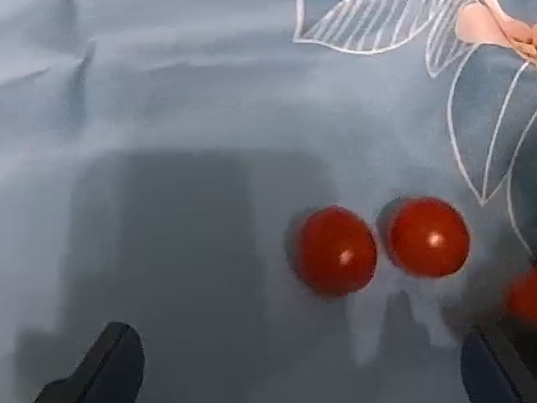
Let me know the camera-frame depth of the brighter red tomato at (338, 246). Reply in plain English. The brighter red tomato at (338, 246) has a depth from the camera of 152mm.
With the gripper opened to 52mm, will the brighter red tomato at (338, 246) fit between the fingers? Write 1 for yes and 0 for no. 1
